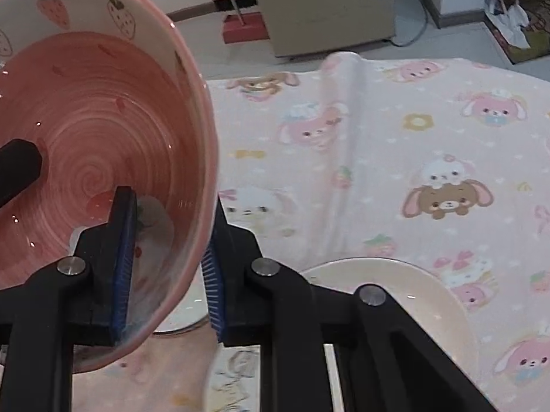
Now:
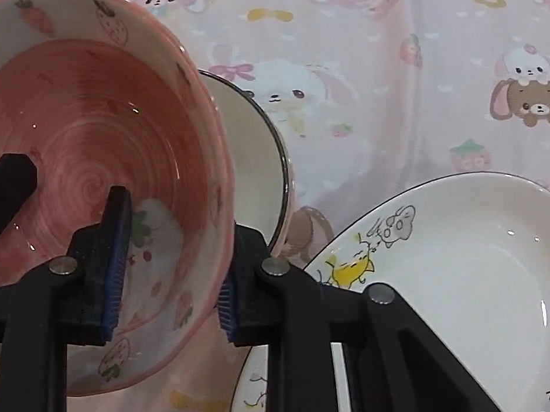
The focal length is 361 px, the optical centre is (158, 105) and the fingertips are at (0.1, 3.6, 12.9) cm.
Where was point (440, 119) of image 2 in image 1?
[359, 222]
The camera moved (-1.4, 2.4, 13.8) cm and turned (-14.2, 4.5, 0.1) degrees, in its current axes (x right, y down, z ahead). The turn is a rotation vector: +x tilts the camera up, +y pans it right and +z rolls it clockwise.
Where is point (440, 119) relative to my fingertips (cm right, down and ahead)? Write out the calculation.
Match in image 1: (359, 222)
Lens distortion: too large to triangulate
Depth ≈ 17.2 cm
Right of the camera ≈ 17.4 cm
Down from the camera ≈ 0.9 cm
Offset = (right, down, depth) - fingertips = (17.4, 0.9, 17.2) - (0.1, 3.6, 12.9) = (17.3, -2.7, 4.3) cm
If I closed now, would that point be between the fingertips? no
